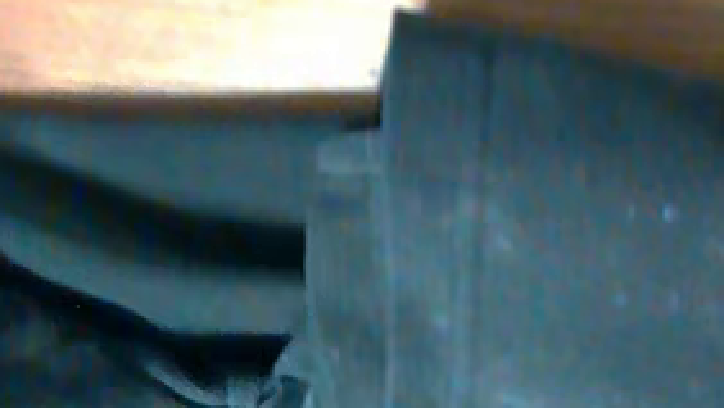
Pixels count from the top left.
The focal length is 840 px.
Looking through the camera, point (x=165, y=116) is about 22 cm away.
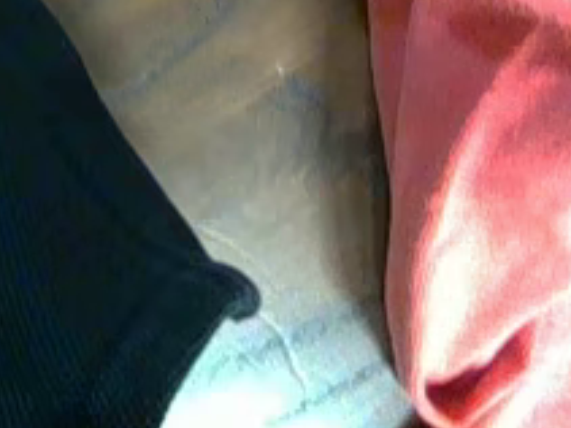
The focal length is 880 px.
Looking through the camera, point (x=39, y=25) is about 15 cm away.
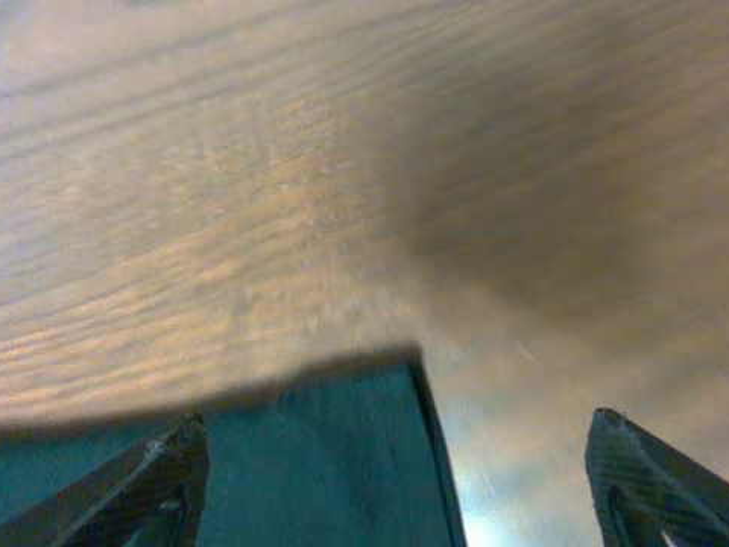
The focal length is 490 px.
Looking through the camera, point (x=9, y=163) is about 24 cm away.
